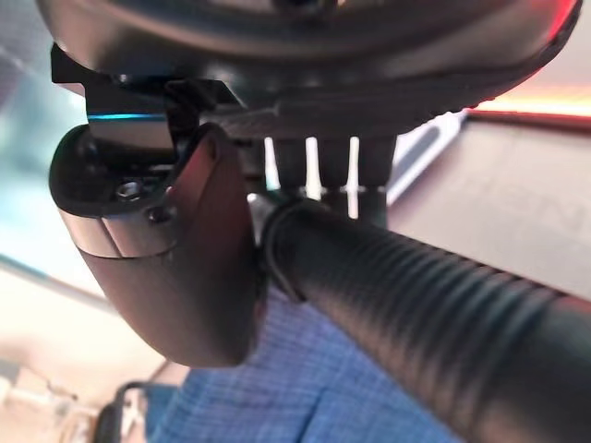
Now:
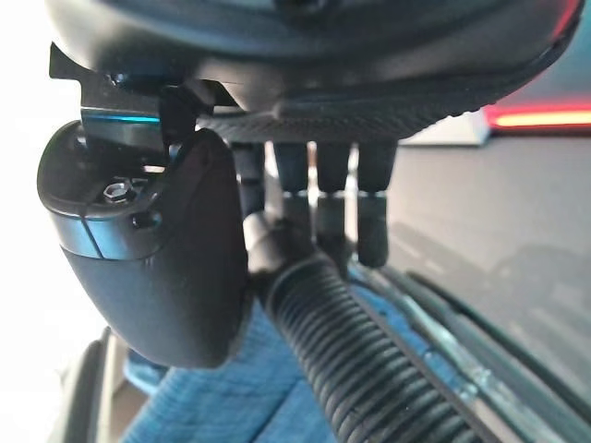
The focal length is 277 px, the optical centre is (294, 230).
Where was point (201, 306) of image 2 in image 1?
on the gripper
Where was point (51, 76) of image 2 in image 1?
on the gripper
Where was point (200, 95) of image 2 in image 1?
on the gripper
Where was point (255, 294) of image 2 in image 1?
on the gripper
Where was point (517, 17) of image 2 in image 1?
on the gripper
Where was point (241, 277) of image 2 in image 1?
on the gripper
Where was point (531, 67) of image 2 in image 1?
on the gripper
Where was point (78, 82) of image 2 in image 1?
on the gripper
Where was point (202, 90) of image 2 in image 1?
on the gripper
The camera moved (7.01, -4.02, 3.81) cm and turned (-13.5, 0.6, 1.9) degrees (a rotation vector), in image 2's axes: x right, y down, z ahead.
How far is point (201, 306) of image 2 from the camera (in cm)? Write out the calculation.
Same point in image 1: it moves with the camera, so can't triangulate
Depth ≈ 7.4 cm
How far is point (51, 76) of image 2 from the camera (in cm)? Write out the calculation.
Same point in image 1: it moves with the camera, so can't triangulate
Depth ≈ 5.5 cm
